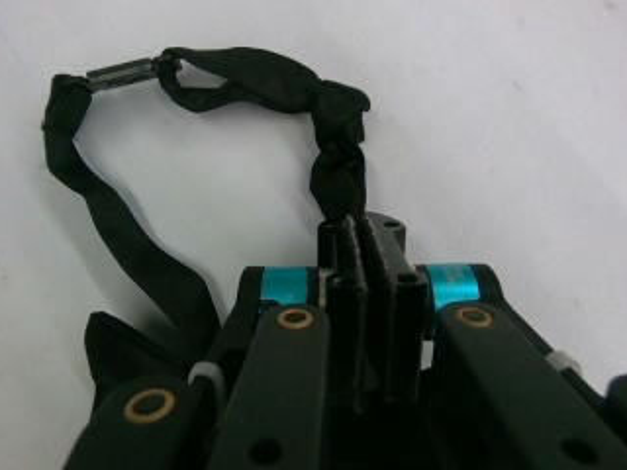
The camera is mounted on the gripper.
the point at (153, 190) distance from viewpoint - 11.5 cm
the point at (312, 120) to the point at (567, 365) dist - 8.5 cm
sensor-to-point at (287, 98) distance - 11.4 cm
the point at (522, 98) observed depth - 12.4 cm
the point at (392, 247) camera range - 8.2 cm
